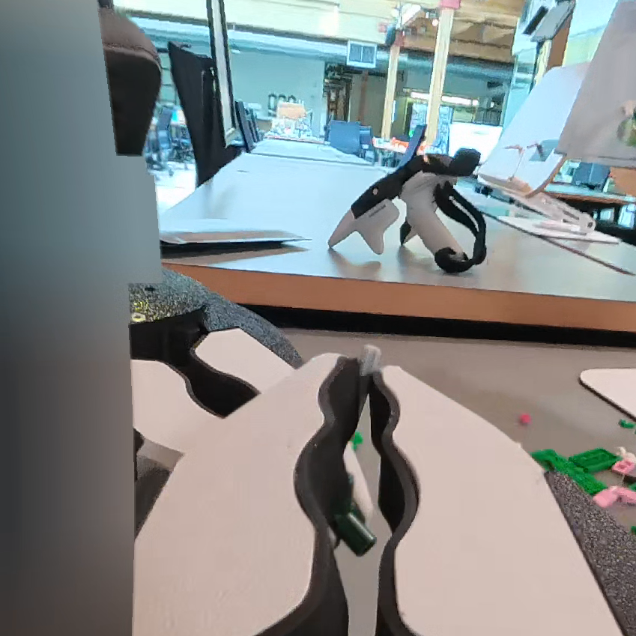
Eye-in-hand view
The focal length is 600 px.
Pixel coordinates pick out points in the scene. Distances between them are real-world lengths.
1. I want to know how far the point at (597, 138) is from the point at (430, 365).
Somewhere around 23.1cm.
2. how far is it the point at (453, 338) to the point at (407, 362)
Close to 9.4cm.
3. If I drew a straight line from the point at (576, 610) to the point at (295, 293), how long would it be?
roughly 50.9cm
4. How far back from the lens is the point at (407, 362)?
I'd say 50.6cm.
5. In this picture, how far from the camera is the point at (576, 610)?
The depth is 6.5cm.
